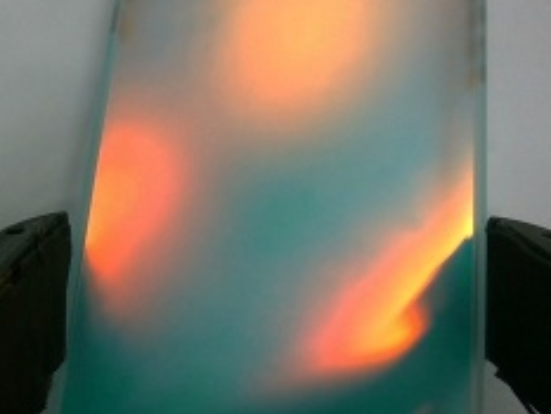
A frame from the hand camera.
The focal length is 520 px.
For this image, determine the depth of the case @ (282, 256).
Around 8.5cm.

For this image, determine the depth of pixel (197, 301).
Around 8.2cm.

For this image, determine the depth of pixel (258, 325).
Around 8.2cm.

For this image, determine the depth of pixel (95, 190).
Around 8.6cm.

For this image, determine the depth of pixel (131, 145).
Around 8.7cm.

For this image, determine the depth of pixel (22, 150).
Around 10.1cm.

Between the case @ (282, 256) and pixel (197, 301), how far is it?
Around 1.6cm.

How far does pixel (22, 150) sit from pixel (131, 145)?
Around 3.0cm.

